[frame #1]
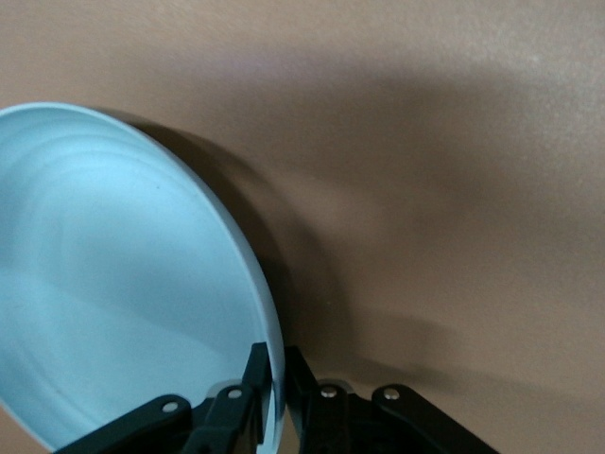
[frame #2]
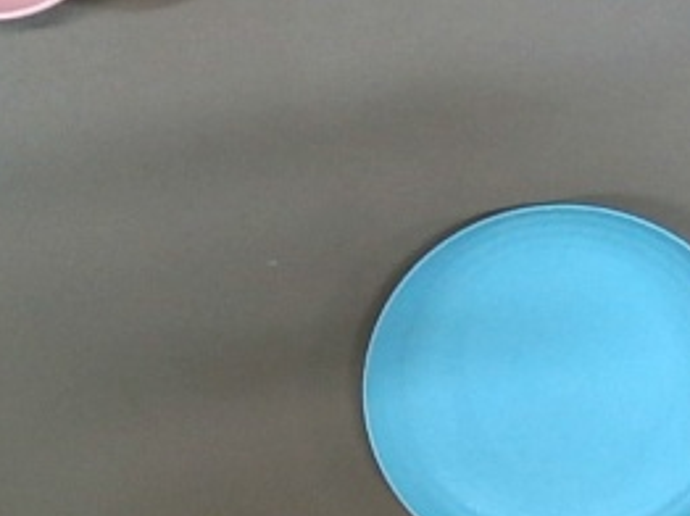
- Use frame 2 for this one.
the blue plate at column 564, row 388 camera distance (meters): 0.517
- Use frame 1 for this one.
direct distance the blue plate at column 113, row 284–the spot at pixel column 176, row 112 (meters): 0.087
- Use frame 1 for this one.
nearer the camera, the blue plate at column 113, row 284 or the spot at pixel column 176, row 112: spot at pixel column 176, row 112
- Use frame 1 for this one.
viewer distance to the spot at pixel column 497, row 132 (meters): 0.110
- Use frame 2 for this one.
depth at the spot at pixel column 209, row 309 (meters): 0.550
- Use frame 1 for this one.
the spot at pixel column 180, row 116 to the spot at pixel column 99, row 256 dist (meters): 0.078
